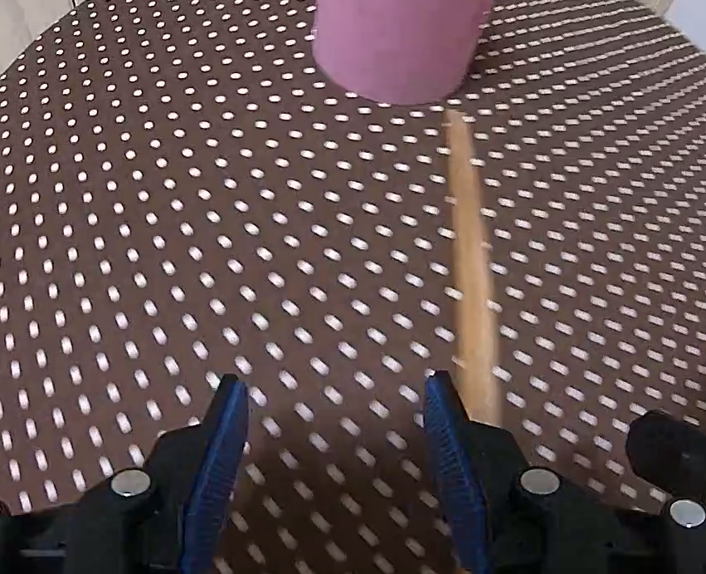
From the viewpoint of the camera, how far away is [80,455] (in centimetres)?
14.7

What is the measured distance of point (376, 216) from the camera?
200 mm

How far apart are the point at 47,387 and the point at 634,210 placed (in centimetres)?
26.4

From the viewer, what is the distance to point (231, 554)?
0.142m

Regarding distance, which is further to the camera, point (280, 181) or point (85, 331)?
point (280, 181)

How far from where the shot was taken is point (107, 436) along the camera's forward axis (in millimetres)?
151

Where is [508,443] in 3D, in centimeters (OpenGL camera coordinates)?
(3.0, -3.1, -9.3)

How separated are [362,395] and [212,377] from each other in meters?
0.051

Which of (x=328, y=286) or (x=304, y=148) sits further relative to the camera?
(x=304, y=148)

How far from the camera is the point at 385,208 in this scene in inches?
7.95

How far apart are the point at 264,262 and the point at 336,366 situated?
0.046 meters

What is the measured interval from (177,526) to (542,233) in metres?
0.185

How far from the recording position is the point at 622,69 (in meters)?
0.273

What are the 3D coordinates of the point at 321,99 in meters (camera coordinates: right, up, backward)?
(-0.014, 0.085, -0.222)

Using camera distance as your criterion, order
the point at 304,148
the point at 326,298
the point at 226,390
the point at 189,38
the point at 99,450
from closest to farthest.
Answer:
the point at 226,390, the point at 99,450, the point at 326,298, the point at 304,148, the point at 189,38

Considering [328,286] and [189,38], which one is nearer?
[328,286]

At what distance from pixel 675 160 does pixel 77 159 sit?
1.016 feet

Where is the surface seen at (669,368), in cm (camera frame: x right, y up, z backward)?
(13.7, -3.7, -19.0)

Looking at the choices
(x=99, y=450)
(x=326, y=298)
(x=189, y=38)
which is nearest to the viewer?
(x=99, y=450)

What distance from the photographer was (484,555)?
69 millimetres

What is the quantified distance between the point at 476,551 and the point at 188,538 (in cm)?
4.5

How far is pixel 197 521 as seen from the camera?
0.075 metres

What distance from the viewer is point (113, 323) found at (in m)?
0.167
